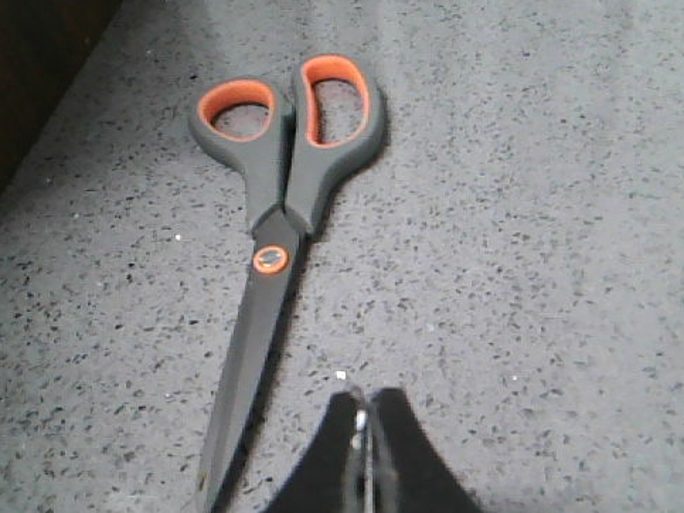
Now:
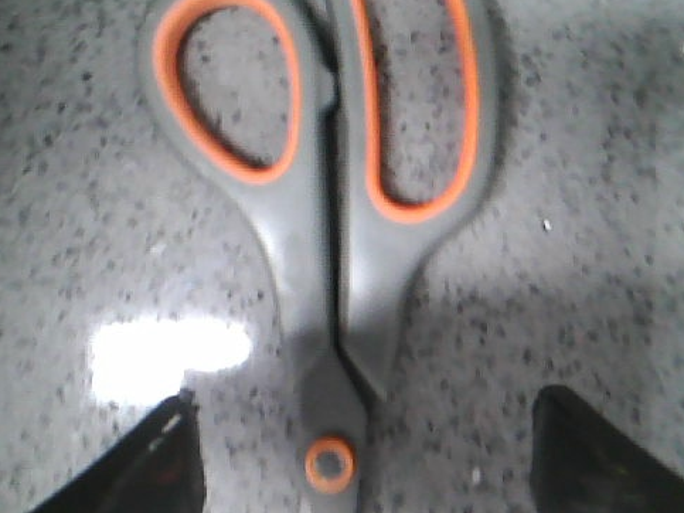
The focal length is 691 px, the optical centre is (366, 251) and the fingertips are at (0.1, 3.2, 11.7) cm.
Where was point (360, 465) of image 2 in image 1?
[292, 262]
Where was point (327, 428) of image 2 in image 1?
[271, 242]
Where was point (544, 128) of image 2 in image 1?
[413, 130]
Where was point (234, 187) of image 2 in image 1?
[231, 145]
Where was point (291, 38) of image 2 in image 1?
[270, 91]
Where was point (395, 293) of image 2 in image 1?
[320, 178]
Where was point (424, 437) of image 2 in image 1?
[340, 266]
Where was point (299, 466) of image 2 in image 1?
[250, 266]
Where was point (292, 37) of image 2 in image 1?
[271, 90]
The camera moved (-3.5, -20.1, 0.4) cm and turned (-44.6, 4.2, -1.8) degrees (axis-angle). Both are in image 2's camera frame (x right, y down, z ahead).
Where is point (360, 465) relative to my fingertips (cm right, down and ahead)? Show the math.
In image 1: (292, 262)
Lens distortion: small
Without the rotation = (292, 262) rotated by (44.6, -4.2, 1.8) degrees = (209, -419)
Parallax in y = -419 - 465 = -884 px
Pixels from centre = -419 - 251 = -670 px
Depth = (focal length * move down - pixels from centre * move ahead) / parallax = (691 * (-20.1) - (-670) * 0.4) / (-884) = (-13889.1 - (-268)) / (-884) = -13621.1 / (-884) = 15.4 cm
Right of the camera = (x - centre x) * depth / focal length = (360 - 366) * 15.4 / 691 = -0.1 cm
Down from the camera = (y - centre y) * depth / focal length = (465 - 251) * 15.4 / 691 = 4.8 cm
From the fingertips = (right, down, depth) - fingertips = (-0.1, 4.8, 15.4) - (0.1, 3.2, 11.7) = (-0.2, 1.6, 3.7) cm
Between the fingers? no
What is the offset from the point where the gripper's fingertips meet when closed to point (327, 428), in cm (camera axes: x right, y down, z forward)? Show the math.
In image 1: (271, 242)
Lens distortion: small
Without the rotation = (271, 242) rotated by (44.6, -4.2, 1.8) degrees = (175, -462)
Parallax in y = -462 - 428 = -890 px
Pixels from centre = -462 - 251 = -713 px
Depth = (focal length * move down - pixels from centre * move ahead) / parallax = (691 * (-20.1) - (-713) * 0.4) / (-890) = (-13889.1 - (-285.2)) / (-890) = -13603.9 / (-890) = 15.3 cm
Right of the camera = (x - centre x) * depth / focal length = (327 - 366) * 15.3 / 691 = -0.9 cm
Down from the camera = (y - centre y) * depth / focal length = (428 - 251) * 15.3 / 691 = 3.9 cm
From the fingertips = (right, down, depth) - fingertips = (-0.9, 3.9, 15.3) - (0.1, 3.2, 11.7) = (-1.0, 0.7, 3.6) cm
Between the fingers? no
